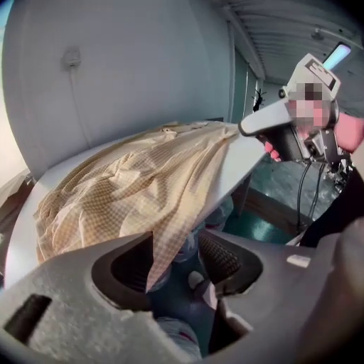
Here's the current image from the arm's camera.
**Question:** ok so the point at (111, 197) and the pants seen at (162, 249), which one is further away from the camera in this shot
**Answer:** The point at (111, 197).

**Question:** In three-dimensional space, how far apart are the point at (156, 195) and the pants seen at (162, 249)?
**Answer:** 8.1cm.

**Question:** Please tell me the depth of the point at (218, 237) as seen from the camera.
**Answer:** 9.0cm.

**Question:** Along the viewing direction, how far away is the point at (112, 156)?
**Answer:** 31.1cm.

